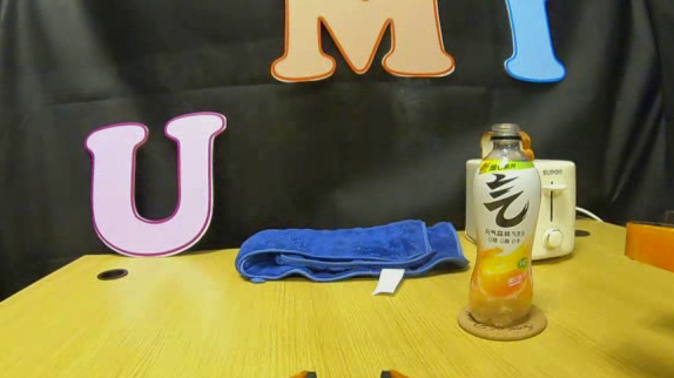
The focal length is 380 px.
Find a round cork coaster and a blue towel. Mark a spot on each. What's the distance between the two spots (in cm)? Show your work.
Round cork coaster: pixel (506, 333), depth ≈ 29.7 cm
Blue towel: pixel (323, 255), depth ≈ 53.7 cm
Difference in the image plane ≈ 18.5 cm
Depth difference = 53.7 - 29.7 = 24.0 cm
Straight-line distance = √(difference in the image plane² + depth difference²) = √(18.5² + 24.0²) = 30.3 cm
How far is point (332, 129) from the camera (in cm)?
69.9
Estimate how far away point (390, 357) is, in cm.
28.7
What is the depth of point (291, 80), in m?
0.664
